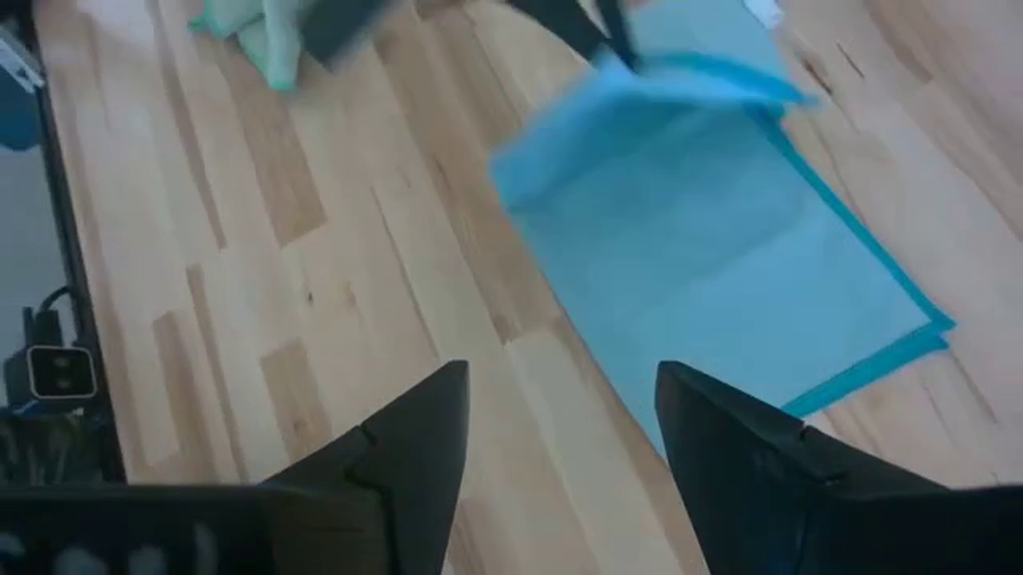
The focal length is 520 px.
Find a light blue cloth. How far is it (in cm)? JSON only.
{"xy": [715, 265], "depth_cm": 31.9}
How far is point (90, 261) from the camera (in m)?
0.45
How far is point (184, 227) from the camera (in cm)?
43.2
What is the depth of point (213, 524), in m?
0.04
